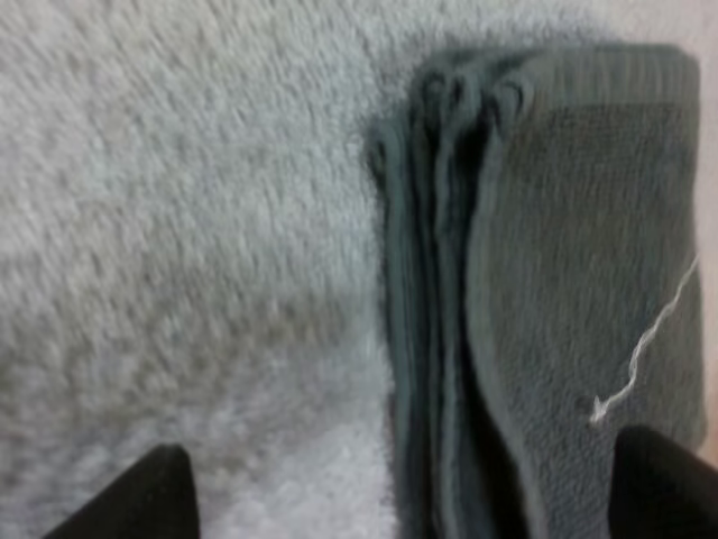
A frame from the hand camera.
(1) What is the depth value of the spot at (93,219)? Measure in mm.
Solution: 130 millimetres.
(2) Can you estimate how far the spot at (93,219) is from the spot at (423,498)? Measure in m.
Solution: 0.115 metres.
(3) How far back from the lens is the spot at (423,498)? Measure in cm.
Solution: 19.0 centimetres.
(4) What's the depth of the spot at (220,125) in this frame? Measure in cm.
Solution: 14.5 centimetres.
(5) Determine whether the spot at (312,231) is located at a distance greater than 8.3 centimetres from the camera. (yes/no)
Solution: Yes.
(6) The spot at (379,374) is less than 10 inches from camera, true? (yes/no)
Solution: Yes.
